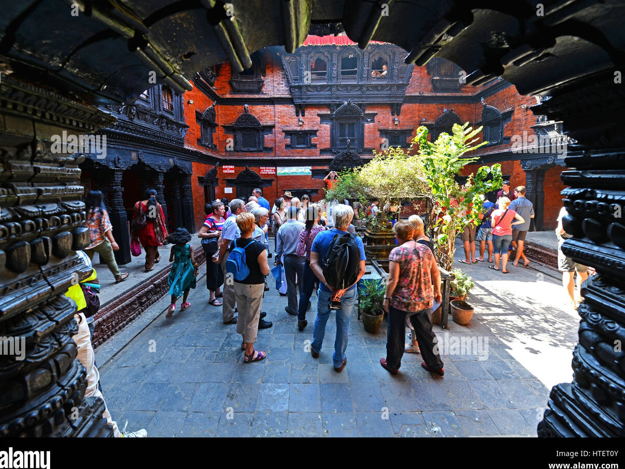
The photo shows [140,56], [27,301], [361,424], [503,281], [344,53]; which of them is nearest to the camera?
[27,301]

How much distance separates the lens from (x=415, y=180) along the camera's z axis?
6.82 m

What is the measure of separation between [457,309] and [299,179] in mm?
13304

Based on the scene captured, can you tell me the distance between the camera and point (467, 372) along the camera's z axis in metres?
3.58

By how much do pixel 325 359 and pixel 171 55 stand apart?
3.75m

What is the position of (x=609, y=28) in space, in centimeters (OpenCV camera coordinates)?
(132, -92, 125)

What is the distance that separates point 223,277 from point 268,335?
199 centimetres

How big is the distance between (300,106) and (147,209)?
40.0ft

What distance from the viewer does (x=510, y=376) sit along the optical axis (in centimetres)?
348

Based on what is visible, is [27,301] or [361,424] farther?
[361,424]

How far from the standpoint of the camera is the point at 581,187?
172 centimetres

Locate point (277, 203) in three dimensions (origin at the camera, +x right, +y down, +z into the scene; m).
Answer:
(-1.20, -1.05, 9.44)

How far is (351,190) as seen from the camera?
909cm

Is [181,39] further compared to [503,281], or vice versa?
[503,281]

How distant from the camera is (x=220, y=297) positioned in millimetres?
6146

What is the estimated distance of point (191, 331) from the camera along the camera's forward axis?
468 centimetres

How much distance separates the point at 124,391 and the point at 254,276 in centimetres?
201

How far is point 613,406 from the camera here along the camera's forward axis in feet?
4.70

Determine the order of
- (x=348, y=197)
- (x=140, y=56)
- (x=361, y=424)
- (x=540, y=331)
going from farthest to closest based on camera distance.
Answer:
(x=348, y=197) → (x=540, y=331) → (x=361, y=424) → (x=140, y=56)

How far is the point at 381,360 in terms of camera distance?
12.2 feet

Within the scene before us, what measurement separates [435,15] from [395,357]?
3363 mm

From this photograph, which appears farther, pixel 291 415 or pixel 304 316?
pixel 304 316

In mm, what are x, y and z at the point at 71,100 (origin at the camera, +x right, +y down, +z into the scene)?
(-1353, -750, 1523)
